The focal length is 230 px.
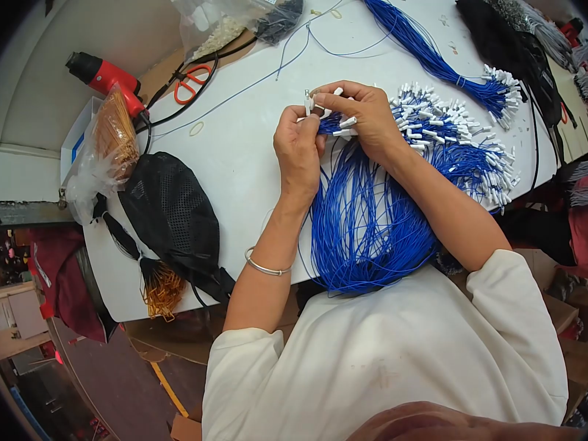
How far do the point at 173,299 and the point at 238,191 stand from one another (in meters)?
0.223

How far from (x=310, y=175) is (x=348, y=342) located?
191 millimetres

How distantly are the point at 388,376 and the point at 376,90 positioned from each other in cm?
30.7

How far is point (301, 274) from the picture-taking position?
0.328 m

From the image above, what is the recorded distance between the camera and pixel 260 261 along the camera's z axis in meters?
0.284

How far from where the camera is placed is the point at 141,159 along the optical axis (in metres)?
0.362

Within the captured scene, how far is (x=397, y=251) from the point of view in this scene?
0.292 m

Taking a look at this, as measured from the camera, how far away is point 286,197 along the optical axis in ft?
0.885

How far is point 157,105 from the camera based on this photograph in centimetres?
38.3

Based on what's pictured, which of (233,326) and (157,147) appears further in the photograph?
(157,147)

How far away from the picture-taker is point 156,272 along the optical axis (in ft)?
1.108

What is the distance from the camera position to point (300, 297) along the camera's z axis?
55.8cm

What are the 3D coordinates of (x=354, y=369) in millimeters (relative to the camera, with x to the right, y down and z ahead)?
(56, 141, 175)

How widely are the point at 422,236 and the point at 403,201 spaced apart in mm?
56

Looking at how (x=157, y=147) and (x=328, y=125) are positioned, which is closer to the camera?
(x=328, y=125)

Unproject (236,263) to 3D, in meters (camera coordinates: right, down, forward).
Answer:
(-0.092, 0.068, 0.350)

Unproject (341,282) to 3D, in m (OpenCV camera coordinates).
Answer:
(0.069, 0.091, 0.316)

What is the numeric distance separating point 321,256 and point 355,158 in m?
0.148

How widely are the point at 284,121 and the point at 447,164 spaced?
237mm

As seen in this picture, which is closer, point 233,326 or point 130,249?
point 233,326

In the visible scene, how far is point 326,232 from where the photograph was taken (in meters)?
0.313
